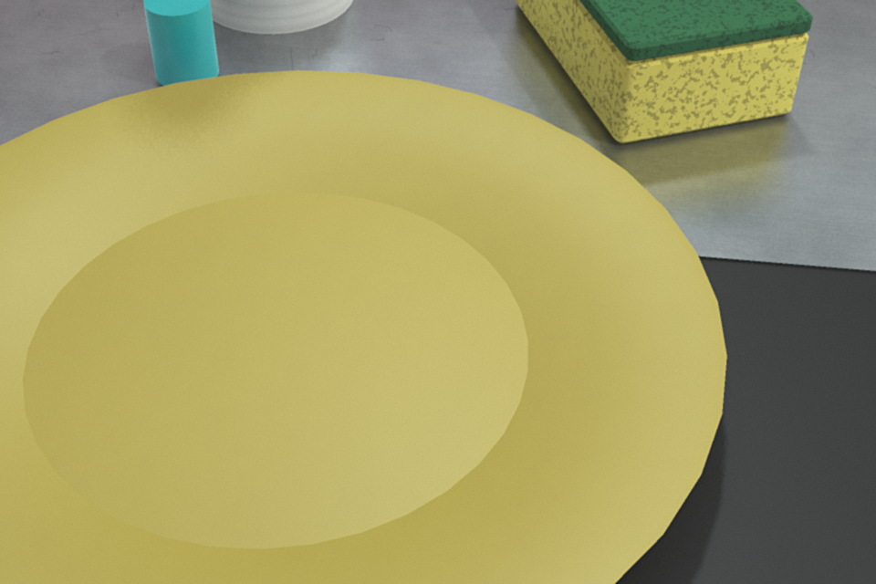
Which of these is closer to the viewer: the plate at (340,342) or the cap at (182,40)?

That's the plate.

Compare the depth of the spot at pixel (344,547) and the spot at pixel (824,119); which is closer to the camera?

It's the spot at pixel (344,547).

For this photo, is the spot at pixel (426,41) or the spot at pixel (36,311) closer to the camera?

The spot at pixel (36,311), I think.

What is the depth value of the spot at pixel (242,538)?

Maybe 0.286 m.

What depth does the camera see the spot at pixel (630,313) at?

About 0.332 m from the camera.

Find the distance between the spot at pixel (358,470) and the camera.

I'd say 0.301 m.

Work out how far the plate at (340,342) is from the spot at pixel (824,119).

Just about 0.195 m.

